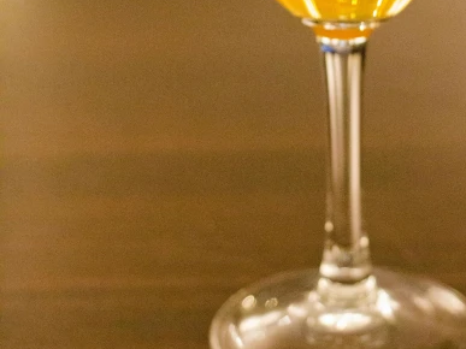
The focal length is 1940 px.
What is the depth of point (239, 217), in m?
0.527
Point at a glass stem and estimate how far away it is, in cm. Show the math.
Pixel: (343, 163)
Edge pixels: (343, 40), (346, 283)
Size in pixels = √((346 − 343)² + (283 − 40)²) = 243 px
Physical size ≈ 6.2 cm
Distance from the camera = focal length × physical size / size in pixels = 1940 × 6.2 / 243 = 49.5 cm
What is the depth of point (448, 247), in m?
0.515
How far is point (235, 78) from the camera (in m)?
0.617
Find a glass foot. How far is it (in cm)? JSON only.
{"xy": [347, 339], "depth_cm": 48.5}
